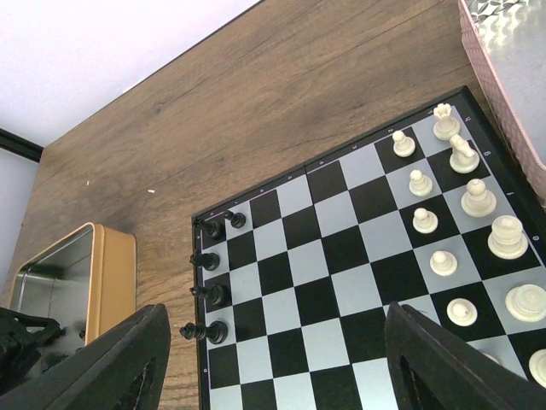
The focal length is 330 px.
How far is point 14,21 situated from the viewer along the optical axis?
0.50 m

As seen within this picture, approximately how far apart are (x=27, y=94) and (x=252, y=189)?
22.44 inches

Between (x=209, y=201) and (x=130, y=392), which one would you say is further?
(x=209, y=201)

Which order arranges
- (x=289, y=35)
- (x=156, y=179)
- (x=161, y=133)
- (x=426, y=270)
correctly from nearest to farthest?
(x=426, y=270) < (x=289, y=35) < (x=156, y=179) < (x=161, y=133)

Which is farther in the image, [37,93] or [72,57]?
[37,93]

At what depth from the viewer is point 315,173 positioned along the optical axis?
298 mm

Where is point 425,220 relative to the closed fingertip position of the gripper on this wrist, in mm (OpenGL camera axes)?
(101, 24, -126)

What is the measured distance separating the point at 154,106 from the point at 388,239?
0.43 metres

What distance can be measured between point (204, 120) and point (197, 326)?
27.4 centimetres

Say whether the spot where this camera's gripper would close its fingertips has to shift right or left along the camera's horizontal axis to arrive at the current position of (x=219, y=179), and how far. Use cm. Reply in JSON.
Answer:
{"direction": "left", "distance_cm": 6.2}

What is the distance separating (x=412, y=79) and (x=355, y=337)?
8.85 inches

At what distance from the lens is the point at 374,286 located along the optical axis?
0.24 m

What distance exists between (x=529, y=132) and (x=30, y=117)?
2.703 ft

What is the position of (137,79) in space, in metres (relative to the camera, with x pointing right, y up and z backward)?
(-0.246, 0.232, -0.609)

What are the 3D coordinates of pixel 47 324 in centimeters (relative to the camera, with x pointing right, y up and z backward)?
(-28.4, -15.1, -41.7)

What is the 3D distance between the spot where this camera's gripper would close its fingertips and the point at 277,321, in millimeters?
182

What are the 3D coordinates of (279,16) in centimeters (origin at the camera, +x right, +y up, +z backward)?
(1.1, 24.7, -43.4)

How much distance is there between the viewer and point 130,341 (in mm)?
72

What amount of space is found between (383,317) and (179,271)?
230 mm

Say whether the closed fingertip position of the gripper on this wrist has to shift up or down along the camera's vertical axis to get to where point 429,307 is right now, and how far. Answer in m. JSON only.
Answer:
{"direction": "down", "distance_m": 0.031}

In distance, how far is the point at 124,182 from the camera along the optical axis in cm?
49.8

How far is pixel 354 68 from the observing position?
33.5cm

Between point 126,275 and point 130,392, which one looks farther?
point 126,275

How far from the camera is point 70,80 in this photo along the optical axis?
1.981 feet

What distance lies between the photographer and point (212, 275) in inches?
12.61

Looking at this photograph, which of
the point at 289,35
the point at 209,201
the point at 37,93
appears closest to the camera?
the point at 209,201

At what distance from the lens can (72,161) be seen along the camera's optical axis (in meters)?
0.62
